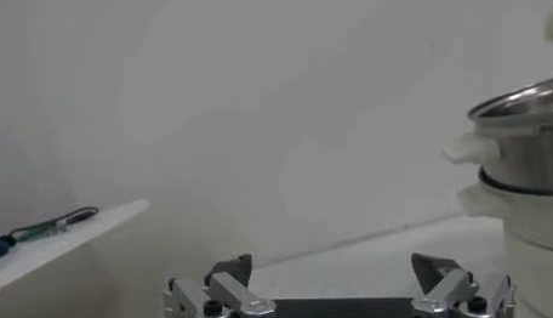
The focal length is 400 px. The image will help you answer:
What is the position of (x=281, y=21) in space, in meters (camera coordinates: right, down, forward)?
(0.011, -0.249, 0.729)

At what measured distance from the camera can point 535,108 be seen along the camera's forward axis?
18.52 inches

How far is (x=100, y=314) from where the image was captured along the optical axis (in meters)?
0.901

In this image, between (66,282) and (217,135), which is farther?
(66,282)

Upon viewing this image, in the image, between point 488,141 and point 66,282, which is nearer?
point 488,141

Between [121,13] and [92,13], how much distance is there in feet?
0.188

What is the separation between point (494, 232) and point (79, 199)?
0.792 m

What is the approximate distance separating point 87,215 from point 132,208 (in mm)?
75

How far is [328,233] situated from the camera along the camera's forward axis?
774 millimetres

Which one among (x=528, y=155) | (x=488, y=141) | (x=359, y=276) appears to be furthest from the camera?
(x=359, y=276)

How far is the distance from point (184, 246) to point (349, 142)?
398mm

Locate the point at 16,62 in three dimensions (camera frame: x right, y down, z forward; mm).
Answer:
(-506, -188, 825)

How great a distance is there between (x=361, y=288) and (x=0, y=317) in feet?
2.831

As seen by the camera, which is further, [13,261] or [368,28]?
[368,28]

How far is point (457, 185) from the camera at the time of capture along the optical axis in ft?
2.356

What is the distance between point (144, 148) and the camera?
2.659ft

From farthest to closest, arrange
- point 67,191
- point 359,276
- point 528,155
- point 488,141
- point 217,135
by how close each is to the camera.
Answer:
1. point 67,191
2. point 217,135
3. point 359,276
4. point 488,141
5. point 528,155

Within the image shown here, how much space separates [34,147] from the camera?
33.49 inches

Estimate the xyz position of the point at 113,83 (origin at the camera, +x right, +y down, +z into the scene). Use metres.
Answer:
(-0.312, -0.145, 0.799)

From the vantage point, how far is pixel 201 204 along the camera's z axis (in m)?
0.811

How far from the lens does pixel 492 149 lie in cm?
36.3

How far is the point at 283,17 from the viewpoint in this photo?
727 mm

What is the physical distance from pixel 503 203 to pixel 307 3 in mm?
501
